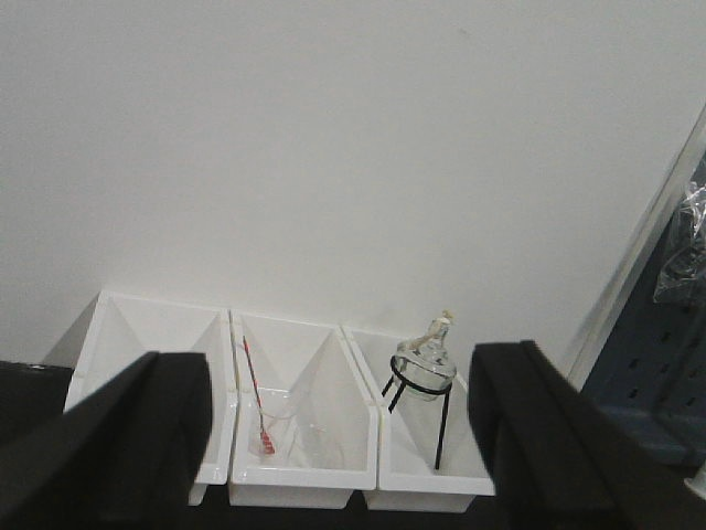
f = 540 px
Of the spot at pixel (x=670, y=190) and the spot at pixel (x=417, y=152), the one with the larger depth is the spot at pixel (x=670, y=190).
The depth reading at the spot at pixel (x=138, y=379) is 10 cm.
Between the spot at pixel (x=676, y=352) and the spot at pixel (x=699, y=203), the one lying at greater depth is the spot at pixel (x=676, y=352).
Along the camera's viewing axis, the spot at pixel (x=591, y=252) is 83 cm out.
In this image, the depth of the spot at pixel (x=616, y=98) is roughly 74 cm.
